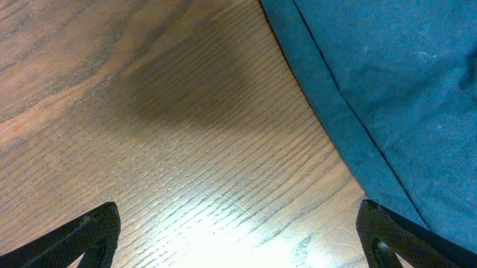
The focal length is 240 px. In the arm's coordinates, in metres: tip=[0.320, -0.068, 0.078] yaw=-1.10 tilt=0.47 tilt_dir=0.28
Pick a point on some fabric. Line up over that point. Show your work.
Fabric: pixel (381, 54)
Going straight down, the gripper lands at: (225, 183)
Gap right in the image ≈ 0.117 m
Gap up in the image ≈ 0.098 m
Image right, in the arm's axes = (cos(yaw), sin(yaw)) = (cos(-1.10), sin(-1.10)) = (0.454, -0.891)
Image up, in the arm's axes = (-sin(yaw), cos(yaw)) = (0.891, 0.454)
Move = gap right * image right + gap up * image up = 0.117 * (0.454, -0.891) + 0.098 * (0.891, 0.454) = (0.140, -0.060) m
Target = tip + move = (0.320, -0.068) + (0.140, -0.060) = (0.460, -0.128) m
Distance to move = sqrt(0.140^2 + (-0.060)^2) = 0.152 m
Lined up before the move (within 0.02 m)? 0.152 >= 0.02, so no
